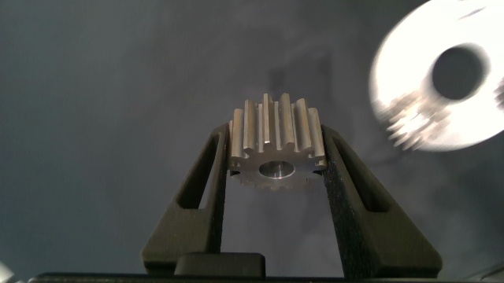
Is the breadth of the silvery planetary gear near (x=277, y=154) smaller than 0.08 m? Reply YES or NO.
YES.

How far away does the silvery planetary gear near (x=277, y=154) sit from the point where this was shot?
0.106 m.

